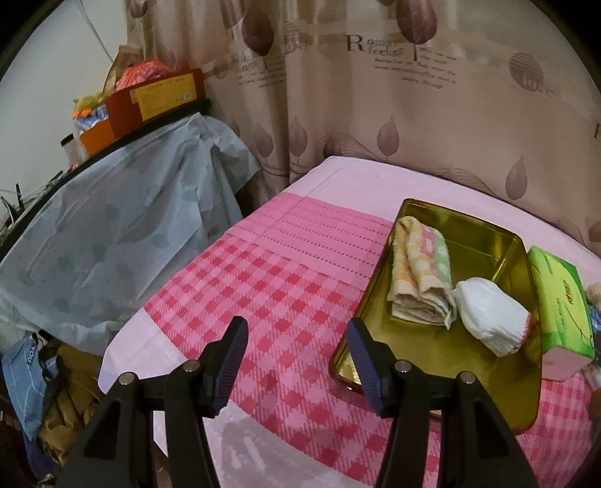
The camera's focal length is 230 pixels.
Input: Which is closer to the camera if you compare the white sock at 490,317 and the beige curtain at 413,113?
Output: The white sock.
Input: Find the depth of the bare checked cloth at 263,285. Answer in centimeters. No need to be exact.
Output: 25 centimeters.
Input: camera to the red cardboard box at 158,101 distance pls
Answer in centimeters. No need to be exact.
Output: 44 centimeters.
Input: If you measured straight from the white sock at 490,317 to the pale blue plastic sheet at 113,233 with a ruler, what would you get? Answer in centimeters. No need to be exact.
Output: 78 centimeters.
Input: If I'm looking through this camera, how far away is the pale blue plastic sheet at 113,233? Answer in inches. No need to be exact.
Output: 19 inches.
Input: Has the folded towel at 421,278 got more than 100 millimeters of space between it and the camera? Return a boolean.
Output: True
